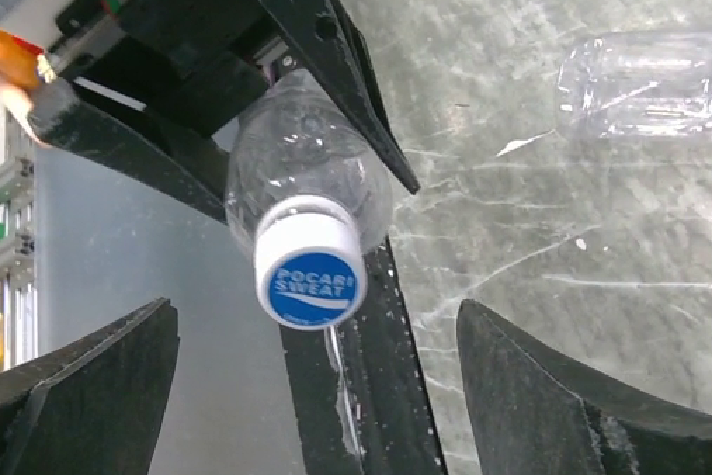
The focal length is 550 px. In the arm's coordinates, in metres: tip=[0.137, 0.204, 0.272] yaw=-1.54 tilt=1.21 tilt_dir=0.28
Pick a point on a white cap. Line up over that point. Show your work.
White cap: at (308, 259)
Where the gripper would land: (316, 311)
Error right in the picture ≈ 0.003 m
Error up in the picture ≈ 0.012 m
Picture right, in the arm's axes = (cos(yaw), sin(yaw)) = (cos(-1.54), sin(-1.54)) = (0.031, -1.000)
Picture up, in the arm's axes = (-sin(yaw), cos(yaw)) = (1.000, 0.031)
Move = error right × picture right + error up × picture up = 0.003 × (0.031, -1.000) + 0.012 × (1.000, 0.031) = (0.012, -0.003) m
Target = tip + move = (0.137, 0.204) + (0.012, -0.003) = (0.149, 0.201) m
Length of the move = √(0.012² + (-0.003)²) = 0.012 m
Lined up before the move (within 0.02 m)? 0.012 < 0.02, so yes
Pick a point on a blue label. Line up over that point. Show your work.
Blue label: at (315, 287)
Where the gripper would land: (316, 311)
Error right in the picture ≈ 0.001 m
Error up in the picture ≈ 0.006 m
Picture right, in the arm's axes = (cos(yaw), sin(yaw)) = (cos(-1.54), sin(-1.54)) = (0.031, -1.000)
Picture up, in the arm's axes = (-sin(yaw), cos(yaw)) = (1.000, 0.031)
Move = error right × picture right + error up × picture up = 0.001 × (0.031, -1.000) + 0.006 × (1.000, 0.031) = (0.006, -0.001) m
Target = tip + move = (0.137, 0.204) + (0.006, -0.001) = (0.143, 0.203) m
Length of the move = √(0.006² + (-0.001)²) = 0.006 m
Lined up before the move (within 0.02 m)? 0.006 < 0.02, so yes
